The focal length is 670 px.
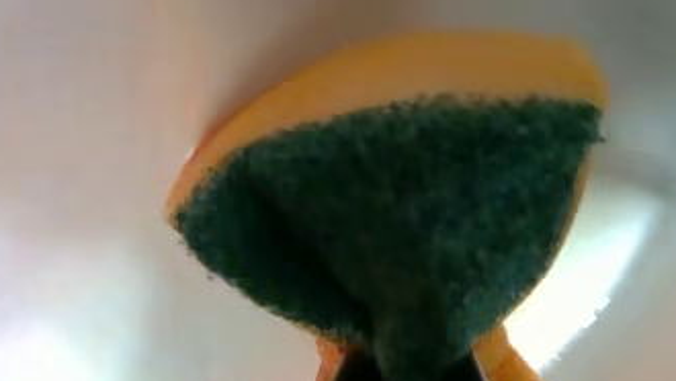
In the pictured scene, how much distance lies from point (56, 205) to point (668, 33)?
11.4 centimetres

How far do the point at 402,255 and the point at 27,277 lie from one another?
0.057 meters

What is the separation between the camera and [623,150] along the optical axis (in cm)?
13.5

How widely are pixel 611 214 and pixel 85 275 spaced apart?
0.104 m

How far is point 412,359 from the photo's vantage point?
8.0 cm

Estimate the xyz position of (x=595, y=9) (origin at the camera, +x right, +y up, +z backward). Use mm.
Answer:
(48, 34, -117)

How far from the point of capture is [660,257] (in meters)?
0.152

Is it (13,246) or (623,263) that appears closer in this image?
(13,246)

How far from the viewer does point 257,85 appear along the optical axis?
99 millimetres

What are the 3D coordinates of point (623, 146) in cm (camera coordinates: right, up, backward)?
(6.0, 0.9, -13.4)

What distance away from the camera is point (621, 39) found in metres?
0.122

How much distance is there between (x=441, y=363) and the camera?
0.264 feet

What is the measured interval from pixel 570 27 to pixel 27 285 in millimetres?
98

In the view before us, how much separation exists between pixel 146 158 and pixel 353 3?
0.038m

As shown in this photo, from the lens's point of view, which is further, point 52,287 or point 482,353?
point 52,287

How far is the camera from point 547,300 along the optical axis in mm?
144

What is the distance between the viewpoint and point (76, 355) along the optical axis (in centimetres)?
11.1

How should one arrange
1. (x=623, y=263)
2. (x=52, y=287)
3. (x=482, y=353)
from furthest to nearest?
1. (x=623, y=263)
2. (x=52, y=287)
3. (x=482, y=353)

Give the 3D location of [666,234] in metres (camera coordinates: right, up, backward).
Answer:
(0.077, -0.011, -0.150)

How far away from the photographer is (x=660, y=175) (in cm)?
14.1

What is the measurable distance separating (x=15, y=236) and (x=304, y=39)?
5.0cm

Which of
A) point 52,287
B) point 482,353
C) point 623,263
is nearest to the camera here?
point 482,353
